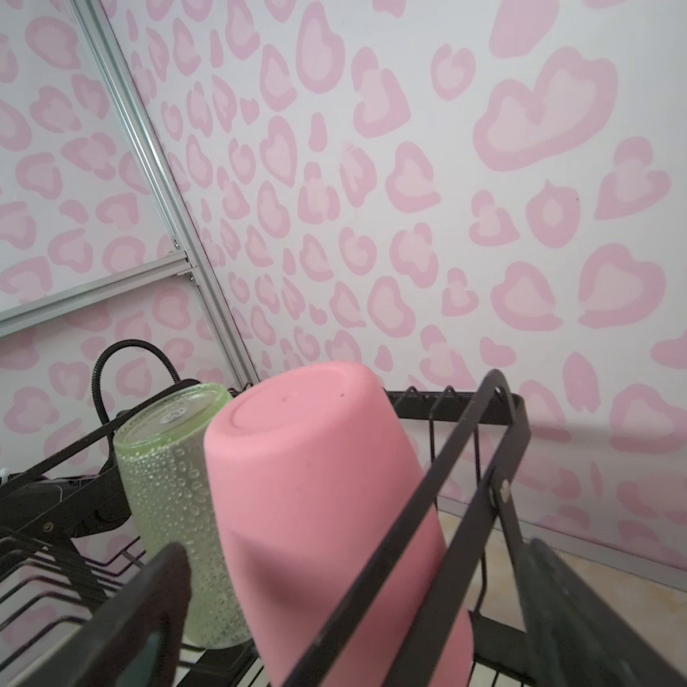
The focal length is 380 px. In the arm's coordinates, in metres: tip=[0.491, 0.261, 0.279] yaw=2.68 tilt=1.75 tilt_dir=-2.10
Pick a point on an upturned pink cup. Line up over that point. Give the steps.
Upturned pink cup: pixel (316, 506)
Where the gripper would land: (370, 623)
Gap right in the picture ~ -0.004 m
Gap up in the picture ~ 0.008 m
Picture right, in the arm's axes = (cos(yaw), sin(yaw)) = (cos(2.68), sin(2.68)) = (-0.895, 0.445)
Picture up, in the arm's axes = (-sin(yaw), cos(yaw)) = (-0.445, -0.895)
Move = gap right * picture right + gap up * picture up = -0.004 * (-0.895, 0.445) + 0.008 * (-0.445, -0.895) = (0.000, -0.009) m
Target = tip + move = (0.491, 0.261) + (0.000, -0.009) = (0.491, 0.252) m
Length of the move = sqrt(0.000**2 + (-0.009)**2) = 0.009 m
Lined up to begin with (within 0.02 m)? 0.009 < 0.02, so yes
